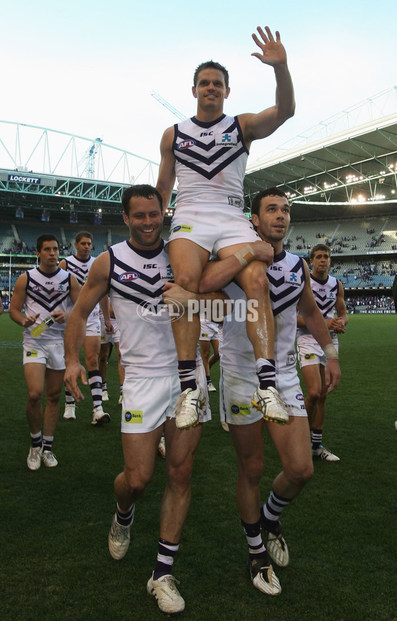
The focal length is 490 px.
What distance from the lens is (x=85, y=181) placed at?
54562 mm

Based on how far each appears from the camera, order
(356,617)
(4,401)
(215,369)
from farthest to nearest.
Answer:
1. (215,369)
2. (4,401)
3. (356,617)

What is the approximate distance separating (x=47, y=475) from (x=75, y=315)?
2.54 meters

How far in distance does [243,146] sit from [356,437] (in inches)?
182

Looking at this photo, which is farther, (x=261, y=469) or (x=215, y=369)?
(x=215, y=369)

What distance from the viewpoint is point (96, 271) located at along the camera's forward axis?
11.8 ft

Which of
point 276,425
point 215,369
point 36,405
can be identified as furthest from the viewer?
point 215,369

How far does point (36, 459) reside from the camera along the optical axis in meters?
5.61

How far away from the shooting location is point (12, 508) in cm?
442

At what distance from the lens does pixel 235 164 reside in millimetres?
3793

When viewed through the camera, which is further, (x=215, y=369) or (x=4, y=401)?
(x=215, y=369)

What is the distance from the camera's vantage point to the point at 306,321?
416 centimetres

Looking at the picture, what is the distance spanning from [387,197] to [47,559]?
2129 inches

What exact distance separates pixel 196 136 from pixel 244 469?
2.52 meters

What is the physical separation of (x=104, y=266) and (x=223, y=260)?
877 mm

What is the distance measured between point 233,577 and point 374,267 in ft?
196

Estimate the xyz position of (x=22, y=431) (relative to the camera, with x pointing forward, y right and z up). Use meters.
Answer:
(7.05, -2.52, -1.74)

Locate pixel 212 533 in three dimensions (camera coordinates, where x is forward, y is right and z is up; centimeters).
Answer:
(399, 11, -181)

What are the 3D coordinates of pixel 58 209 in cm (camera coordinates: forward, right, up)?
(5903, -1675, 1208)

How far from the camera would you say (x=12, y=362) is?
46.1 feet

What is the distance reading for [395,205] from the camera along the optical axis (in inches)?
2151

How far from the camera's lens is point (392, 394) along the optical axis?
31.8 ft

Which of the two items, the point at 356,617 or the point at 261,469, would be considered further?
the point at 261,469
